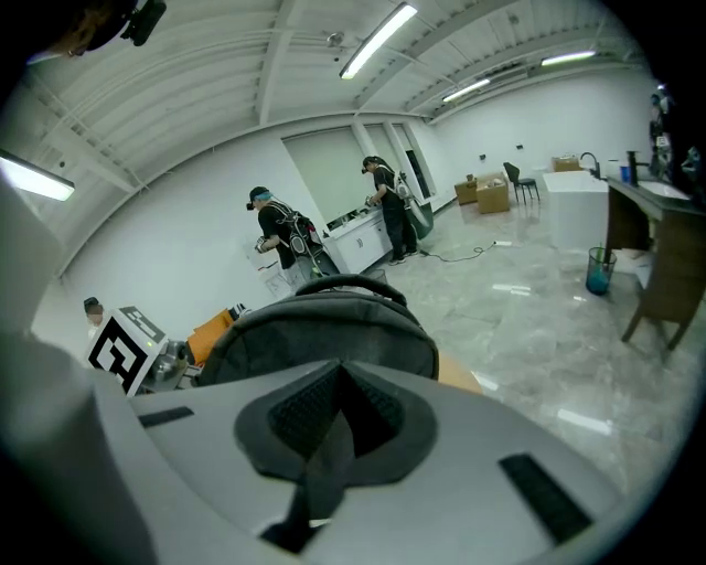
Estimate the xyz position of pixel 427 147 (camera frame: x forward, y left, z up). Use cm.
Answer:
(334.0, -206.0, 347.0)

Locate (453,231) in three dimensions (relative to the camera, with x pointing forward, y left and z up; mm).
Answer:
(2309, -1685, 810)

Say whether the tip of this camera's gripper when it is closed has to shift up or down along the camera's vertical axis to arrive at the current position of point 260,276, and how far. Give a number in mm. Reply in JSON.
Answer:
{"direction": "up", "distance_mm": 122}

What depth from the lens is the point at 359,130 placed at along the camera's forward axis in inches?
96.80

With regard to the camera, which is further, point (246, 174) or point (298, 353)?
point (246, 174)

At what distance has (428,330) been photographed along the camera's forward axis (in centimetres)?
111.1

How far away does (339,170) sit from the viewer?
2.45m

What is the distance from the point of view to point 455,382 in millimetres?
394

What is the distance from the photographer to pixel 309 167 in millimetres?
2205

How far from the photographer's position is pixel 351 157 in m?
2.54

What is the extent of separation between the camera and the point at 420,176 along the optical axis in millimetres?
3551

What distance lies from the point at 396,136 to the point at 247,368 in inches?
173.76

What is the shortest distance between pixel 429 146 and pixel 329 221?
3.72 metres

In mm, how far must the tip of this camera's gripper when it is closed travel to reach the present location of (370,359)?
96

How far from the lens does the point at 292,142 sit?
2036 millimetres

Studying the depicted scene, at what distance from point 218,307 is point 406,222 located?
2.76 meters

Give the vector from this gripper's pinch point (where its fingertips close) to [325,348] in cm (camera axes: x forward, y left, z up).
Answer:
(7.0, 1.6, -2.0)

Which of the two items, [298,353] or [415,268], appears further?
[415,268]

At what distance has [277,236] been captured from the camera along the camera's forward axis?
4.340 ft

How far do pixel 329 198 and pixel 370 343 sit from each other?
8.618ft

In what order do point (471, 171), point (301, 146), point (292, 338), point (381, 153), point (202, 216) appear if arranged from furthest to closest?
point (471, 171), point (381, 153), point (301, 146), point (202, 216), point (292, 338)

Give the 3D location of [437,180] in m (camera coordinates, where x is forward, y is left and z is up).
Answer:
(3.531, -2.282, 2.583)

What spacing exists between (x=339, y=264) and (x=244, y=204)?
1441 millimetres

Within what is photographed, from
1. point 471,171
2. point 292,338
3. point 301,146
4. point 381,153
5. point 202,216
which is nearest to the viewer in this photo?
point 292,338

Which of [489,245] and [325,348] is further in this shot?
[489,245]

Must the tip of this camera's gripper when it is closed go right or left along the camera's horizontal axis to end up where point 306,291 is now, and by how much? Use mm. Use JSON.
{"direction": "left", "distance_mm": 46}

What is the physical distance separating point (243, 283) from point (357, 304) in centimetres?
211.7
